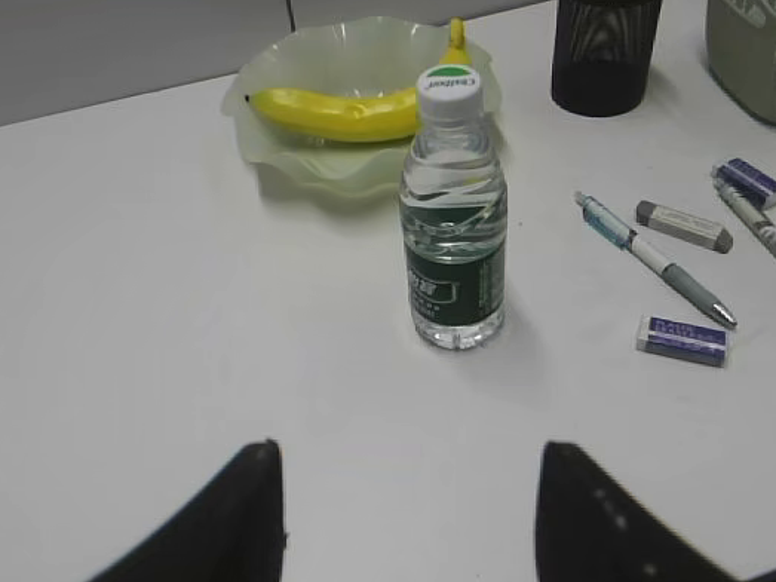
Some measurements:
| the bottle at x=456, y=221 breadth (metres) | 0.054 |
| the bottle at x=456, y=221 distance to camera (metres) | 0.358 |
